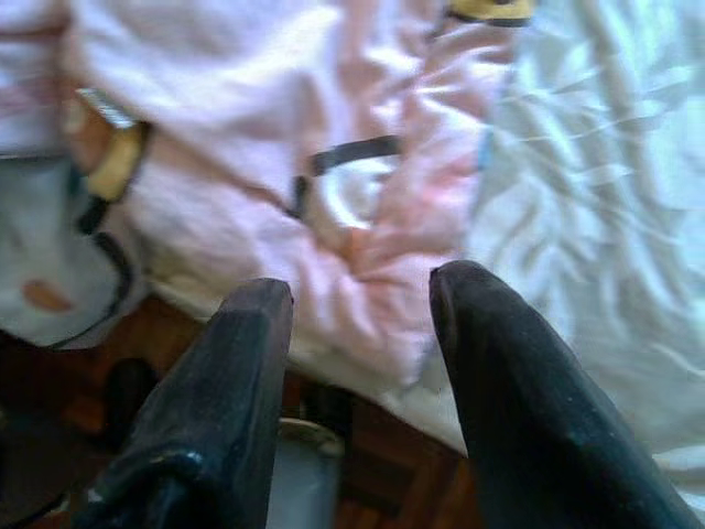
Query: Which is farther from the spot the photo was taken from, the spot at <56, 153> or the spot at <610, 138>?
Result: spot at <610, 138>
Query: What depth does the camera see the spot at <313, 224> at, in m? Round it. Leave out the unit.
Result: 0.23
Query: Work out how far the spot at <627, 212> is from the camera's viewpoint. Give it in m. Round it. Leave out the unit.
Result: 0.25
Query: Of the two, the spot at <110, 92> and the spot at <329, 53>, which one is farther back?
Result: spot at <329, 53>
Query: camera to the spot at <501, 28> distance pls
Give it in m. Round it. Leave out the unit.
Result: 0.23
